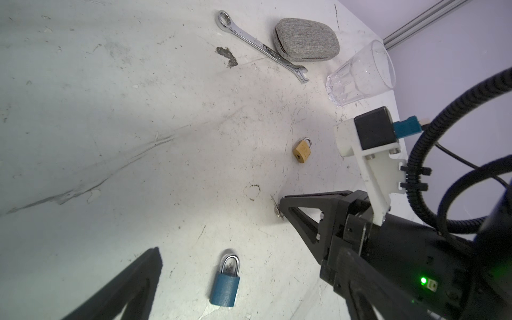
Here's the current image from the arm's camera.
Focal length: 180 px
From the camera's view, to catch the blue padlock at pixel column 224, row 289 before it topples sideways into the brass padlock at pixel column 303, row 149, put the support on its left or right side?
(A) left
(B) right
B
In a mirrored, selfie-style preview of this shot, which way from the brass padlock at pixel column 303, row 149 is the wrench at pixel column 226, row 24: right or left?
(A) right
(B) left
A
